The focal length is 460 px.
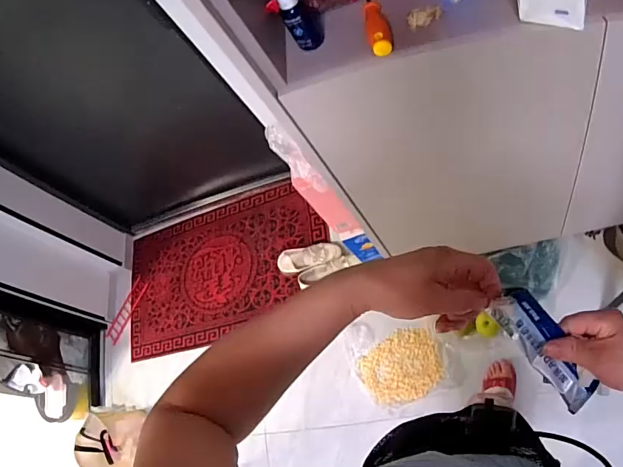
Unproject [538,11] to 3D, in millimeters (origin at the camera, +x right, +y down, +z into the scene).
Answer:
(286, -311, 506)

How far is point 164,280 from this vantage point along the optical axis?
1.886m

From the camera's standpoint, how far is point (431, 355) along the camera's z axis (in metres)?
1.356

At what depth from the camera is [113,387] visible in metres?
1.834

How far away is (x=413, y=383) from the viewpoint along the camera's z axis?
1.340 metres

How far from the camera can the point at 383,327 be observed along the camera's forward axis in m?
1.490

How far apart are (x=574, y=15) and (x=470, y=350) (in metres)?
1.065

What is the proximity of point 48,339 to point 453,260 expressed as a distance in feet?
6.306

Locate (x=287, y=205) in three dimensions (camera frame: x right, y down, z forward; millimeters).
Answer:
(-90, -106, 1755)

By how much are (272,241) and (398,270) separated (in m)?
1.411

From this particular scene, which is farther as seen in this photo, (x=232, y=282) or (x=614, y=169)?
(x=232, y=282)

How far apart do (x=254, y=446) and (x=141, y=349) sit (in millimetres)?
700

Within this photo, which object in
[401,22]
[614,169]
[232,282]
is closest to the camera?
[401,22]

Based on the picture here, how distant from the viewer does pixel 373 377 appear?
1402 mm

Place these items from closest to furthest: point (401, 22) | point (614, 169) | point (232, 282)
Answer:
point (401, 22) < point (614, 169) < point (232, 282)

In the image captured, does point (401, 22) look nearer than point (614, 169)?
Yes

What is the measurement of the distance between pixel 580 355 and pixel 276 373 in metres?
0.266

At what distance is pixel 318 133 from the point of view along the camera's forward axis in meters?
0.713

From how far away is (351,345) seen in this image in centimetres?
151.0

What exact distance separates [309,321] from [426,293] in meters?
0.098

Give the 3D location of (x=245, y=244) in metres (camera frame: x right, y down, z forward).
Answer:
(-0.261, 0.038, 1.803)

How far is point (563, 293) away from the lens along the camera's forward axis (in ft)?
4.203
